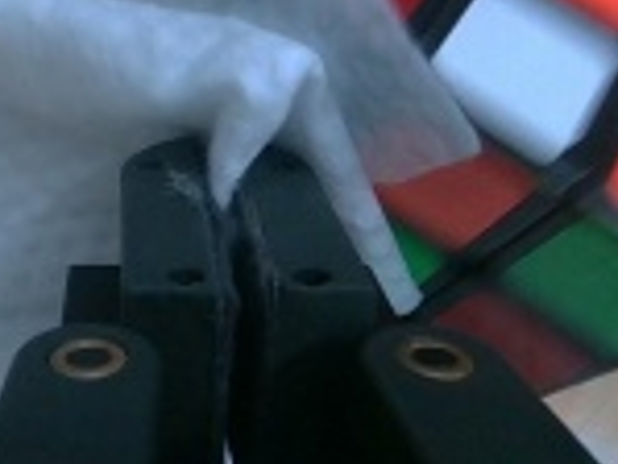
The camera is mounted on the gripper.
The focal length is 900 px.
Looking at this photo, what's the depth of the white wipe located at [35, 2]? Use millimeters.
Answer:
84 millimeters
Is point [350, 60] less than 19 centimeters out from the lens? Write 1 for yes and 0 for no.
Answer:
1
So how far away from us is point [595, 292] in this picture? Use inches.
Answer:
3.8 inches
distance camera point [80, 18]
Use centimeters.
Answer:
8.3 centimeters
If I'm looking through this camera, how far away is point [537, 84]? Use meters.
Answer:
0.090 meters
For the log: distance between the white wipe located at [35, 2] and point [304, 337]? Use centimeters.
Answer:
4.2 centimeters
